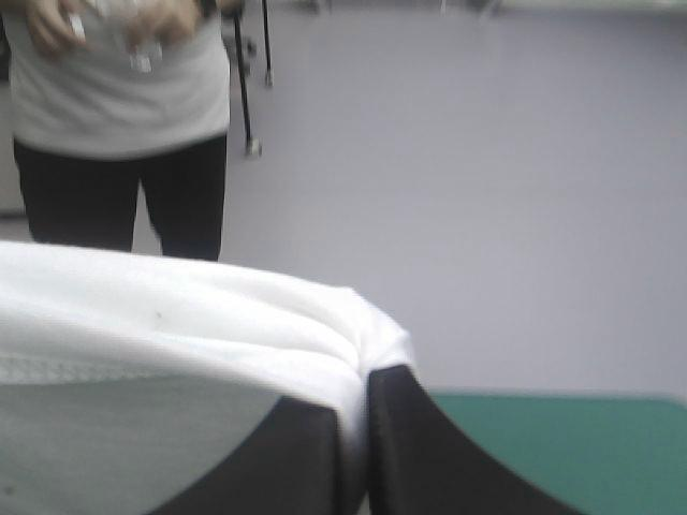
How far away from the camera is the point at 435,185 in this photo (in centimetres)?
208.0

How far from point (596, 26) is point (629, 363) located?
290.8 centimetres

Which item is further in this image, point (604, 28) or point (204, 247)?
point (604, 28)

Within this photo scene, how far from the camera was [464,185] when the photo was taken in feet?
6.843

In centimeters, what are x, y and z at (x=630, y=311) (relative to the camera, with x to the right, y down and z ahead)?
(84.5, 23.2, 156.9)

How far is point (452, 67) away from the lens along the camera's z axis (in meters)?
3.032

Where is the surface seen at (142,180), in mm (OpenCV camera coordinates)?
(-464, -120, 1236)

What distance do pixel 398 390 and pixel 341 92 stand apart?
2.734 meters

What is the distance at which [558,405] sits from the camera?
23.70 inches

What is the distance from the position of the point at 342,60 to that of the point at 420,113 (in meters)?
0.747

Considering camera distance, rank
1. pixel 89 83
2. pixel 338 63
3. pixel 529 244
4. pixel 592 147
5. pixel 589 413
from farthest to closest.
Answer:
pixel 338 63, pixel 592 147, pixel 529 244, pixel 89 83, pixel 589 413

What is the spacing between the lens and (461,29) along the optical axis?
11.461 ft

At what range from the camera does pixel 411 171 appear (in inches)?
84.82

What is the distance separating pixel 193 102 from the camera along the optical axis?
3.602ft

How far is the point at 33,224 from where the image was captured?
3.888 feet

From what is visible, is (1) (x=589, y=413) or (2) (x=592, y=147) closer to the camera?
(1) (x=589, y=413)

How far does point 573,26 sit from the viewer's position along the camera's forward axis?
3.550 m

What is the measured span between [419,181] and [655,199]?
0.893 metres

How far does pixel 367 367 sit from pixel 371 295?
4.924 ft

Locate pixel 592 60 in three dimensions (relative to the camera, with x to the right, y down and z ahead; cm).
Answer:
(145.1, -100.2, 311.3)

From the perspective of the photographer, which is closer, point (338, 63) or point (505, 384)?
point (505, 384)

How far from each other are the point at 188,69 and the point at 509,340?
3.498 ft

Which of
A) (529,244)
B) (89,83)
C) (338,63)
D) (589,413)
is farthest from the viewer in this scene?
(338,63)
